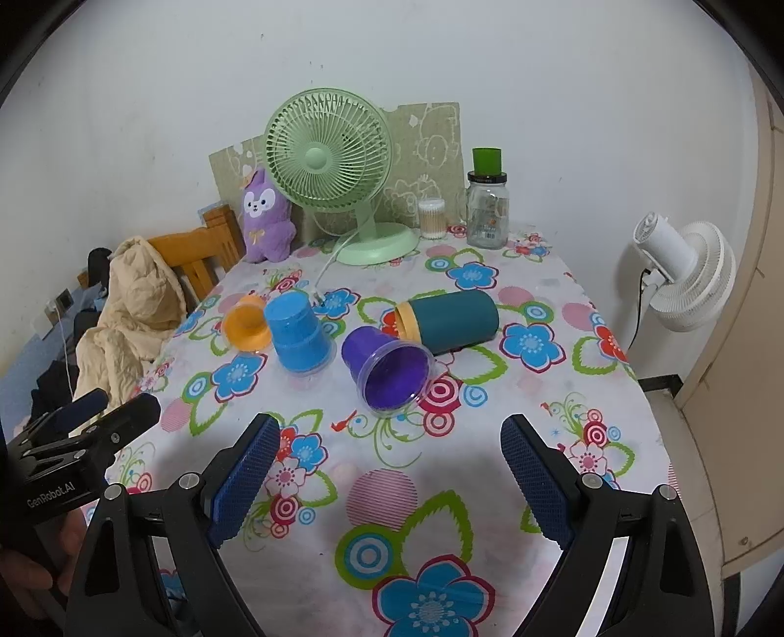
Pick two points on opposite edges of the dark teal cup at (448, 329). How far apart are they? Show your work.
Physical span ≈ 6.2 cm
Edges: (443, 294), (452, 349)
Apparent span = √((452 − 443)² + (349 − 294)²) = 56 px
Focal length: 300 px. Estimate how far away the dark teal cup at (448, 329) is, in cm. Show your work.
Distance from the camera = focal length × physical span / apparent span = 300 × 6.2 / 56 = 33.2 cm
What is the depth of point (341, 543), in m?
0.194
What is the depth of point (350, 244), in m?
0.571
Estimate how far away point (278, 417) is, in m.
0.301
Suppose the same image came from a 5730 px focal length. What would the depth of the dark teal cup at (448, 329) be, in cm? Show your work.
Distance from the camera = focal length × physical span / apparent span = 5730 × 6.2 / 56 = 634.4 cm
